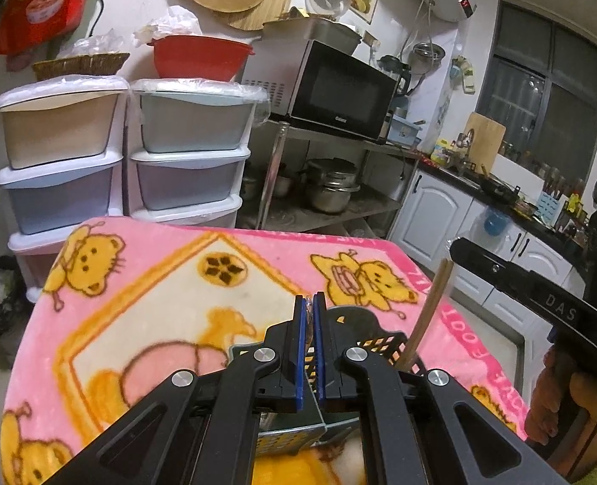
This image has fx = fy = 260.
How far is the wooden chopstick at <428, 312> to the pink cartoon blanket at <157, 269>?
40.2 cm
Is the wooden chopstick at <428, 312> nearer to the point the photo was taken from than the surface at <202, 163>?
yes
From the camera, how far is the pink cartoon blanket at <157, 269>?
39.5 cm
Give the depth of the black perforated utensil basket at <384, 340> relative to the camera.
24.3 cm
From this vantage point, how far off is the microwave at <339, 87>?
71.8 cm
